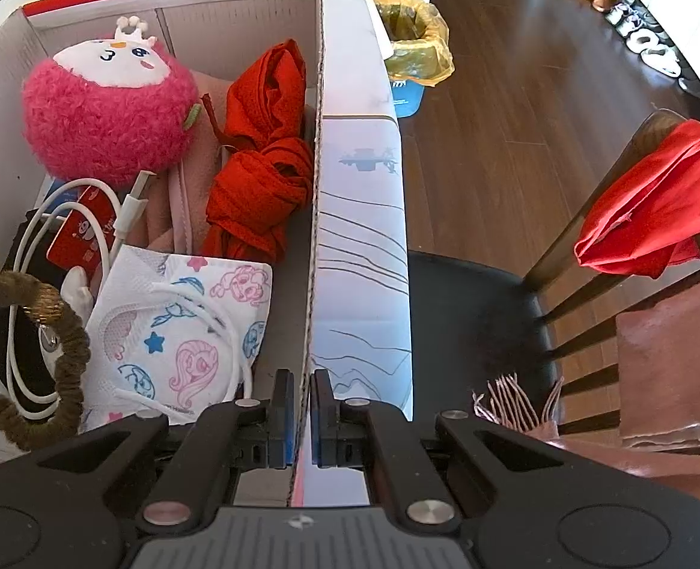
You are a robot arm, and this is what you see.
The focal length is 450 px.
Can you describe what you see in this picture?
A black gripper is over the edge of a cardboard box holding a fluffy pink plush toy, a knotted red cloth, a white cable, a brown scrunchie and a printed white item, with a dark chair draped with cloth beside it on a wooden floor.

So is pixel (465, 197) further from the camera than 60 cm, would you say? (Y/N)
Y

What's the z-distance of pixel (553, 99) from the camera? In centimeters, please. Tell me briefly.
The depth is 134.1 cm.

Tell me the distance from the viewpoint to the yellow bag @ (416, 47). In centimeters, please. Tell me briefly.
It's about 99.2 cm away.

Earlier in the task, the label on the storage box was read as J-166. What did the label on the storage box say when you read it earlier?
The storage box label read J-166.

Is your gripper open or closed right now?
My gripper is nearly closed, with only a narrow gap between its fingers.

